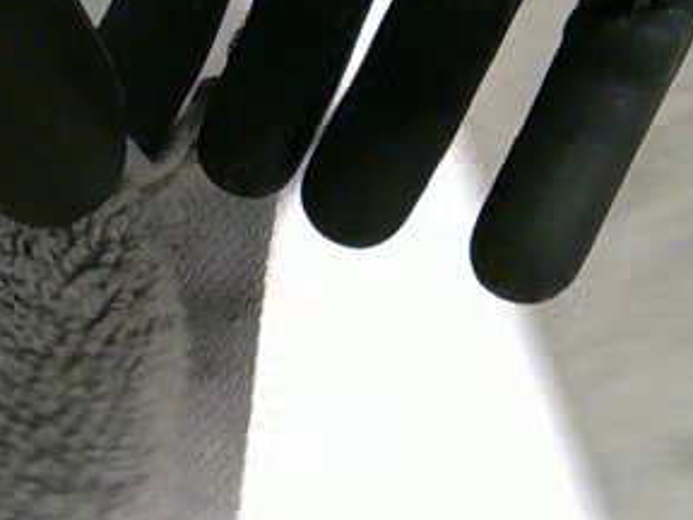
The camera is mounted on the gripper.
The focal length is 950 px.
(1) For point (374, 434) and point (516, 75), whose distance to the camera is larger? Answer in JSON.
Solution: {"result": "point (516, 75)"}
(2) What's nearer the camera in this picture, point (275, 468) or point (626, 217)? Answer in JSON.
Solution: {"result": "point (275, 468)"}
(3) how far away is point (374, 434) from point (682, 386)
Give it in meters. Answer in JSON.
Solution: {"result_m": 0.263}
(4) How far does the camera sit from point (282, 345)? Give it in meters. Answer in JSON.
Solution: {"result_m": 0.402}
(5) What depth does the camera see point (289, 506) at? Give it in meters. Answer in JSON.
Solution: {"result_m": 0.360}
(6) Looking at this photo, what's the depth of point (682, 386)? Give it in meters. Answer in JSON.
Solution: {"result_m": 0.610}
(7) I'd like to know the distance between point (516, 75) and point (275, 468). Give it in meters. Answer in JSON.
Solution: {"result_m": 0.432}
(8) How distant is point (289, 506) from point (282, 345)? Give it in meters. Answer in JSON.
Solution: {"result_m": 0.072}
